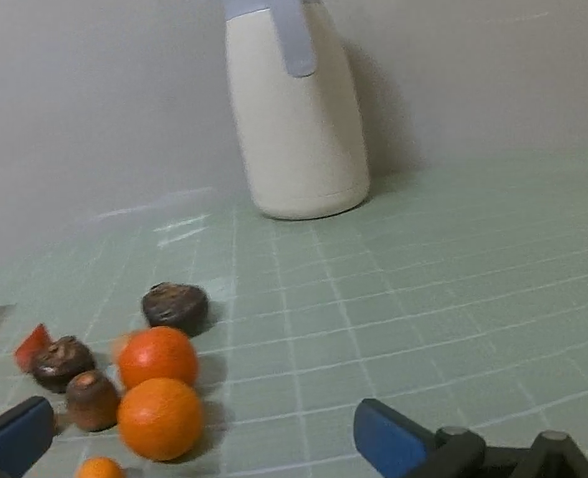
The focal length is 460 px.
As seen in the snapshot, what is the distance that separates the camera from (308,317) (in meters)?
0.301

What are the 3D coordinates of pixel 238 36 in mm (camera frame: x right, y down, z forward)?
(-47, -200, 424)

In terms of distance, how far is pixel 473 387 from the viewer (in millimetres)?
213

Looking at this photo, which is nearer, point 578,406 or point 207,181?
point 578,406

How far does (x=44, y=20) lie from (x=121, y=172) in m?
0.238

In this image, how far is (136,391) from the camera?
192 mm

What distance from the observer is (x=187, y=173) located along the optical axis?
581mm

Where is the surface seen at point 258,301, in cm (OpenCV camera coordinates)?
(-2.5, 4.5, 33.1)

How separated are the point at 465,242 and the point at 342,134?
161mm

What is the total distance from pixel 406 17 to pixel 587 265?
381 millimetres

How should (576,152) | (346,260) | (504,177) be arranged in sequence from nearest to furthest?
(346,260) → (504,177) → (576,152)

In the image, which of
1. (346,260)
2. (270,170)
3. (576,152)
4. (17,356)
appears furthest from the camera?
(576,152)

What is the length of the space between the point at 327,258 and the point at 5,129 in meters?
0.477

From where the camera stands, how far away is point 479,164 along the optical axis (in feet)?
1.884

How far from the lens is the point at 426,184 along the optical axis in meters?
0.524

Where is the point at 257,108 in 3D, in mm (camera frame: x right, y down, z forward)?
(-32, -127, 437)

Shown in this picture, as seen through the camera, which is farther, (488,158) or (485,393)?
(488,158)

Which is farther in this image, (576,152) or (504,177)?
(576,152)

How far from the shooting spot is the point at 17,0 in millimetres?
481

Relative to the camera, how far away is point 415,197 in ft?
1.603

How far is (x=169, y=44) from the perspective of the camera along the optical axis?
1.728ft

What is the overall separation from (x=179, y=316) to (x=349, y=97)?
28.6 cm

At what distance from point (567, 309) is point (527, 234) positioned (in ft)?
0.407
